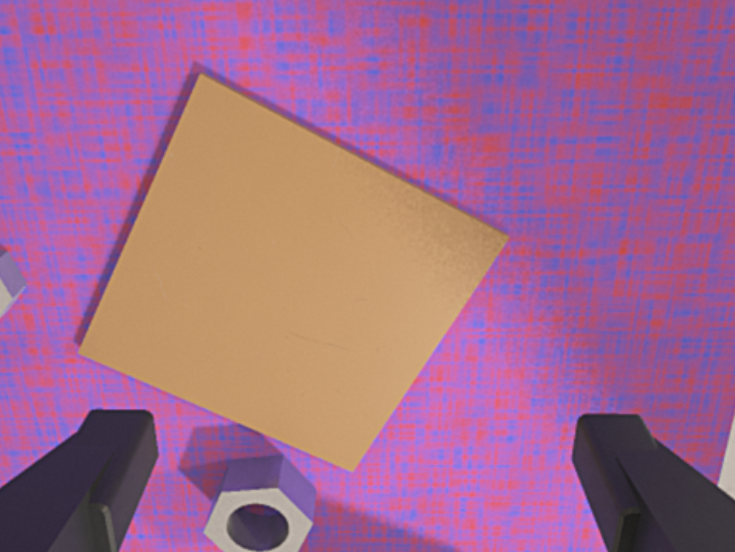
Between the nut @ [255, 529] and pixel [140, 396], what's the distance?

about 5.0 centimeters

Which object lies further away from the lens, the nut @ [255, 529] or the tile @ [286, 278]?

the nut

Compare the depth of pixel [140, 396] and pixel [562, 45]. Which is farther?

pixel [140, 396]

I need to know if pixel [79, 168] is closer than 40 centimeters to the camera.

yes

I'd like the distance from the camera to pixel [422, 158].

about 16.5 centimeters

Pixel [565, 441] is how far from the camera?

about 19.7 centimeters

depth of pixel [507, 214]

about 17.0 centimeters

